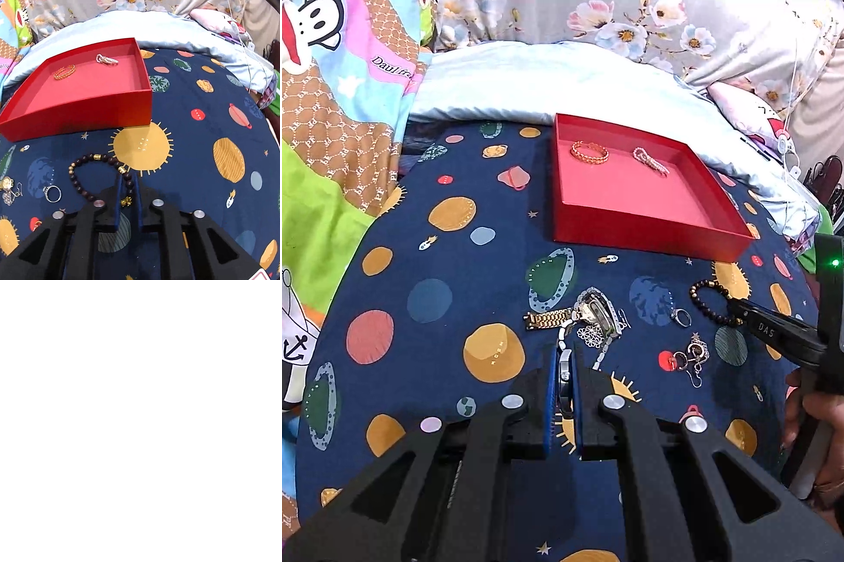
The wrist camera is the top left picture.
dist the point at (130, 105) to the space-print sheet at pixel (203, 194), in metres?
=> 0.114 m
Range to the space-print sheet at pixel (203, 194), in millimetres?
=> 113 mm
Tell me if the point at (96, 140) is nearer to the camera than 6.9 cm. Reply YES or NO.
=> NO
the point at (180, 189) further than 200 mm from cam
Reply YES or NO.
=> NO
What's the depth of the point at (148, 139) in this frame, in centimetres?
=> 14.8 cm
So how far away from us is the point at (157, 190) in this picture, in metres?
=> 0.119 m
